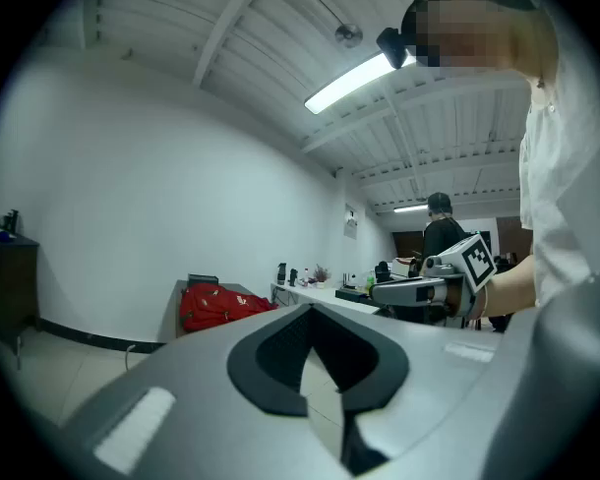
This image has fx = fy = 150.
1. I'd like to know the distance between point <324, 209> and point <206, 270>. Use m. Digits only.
1.919
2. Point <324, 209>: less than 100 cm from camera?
No
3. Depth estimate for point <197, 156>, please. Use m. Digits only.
1.148
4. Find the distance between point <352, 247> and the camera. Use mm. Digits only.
2609
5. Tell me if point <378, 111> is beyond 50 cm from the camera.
Yes
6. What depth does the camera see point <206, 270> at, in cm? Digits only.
124.2
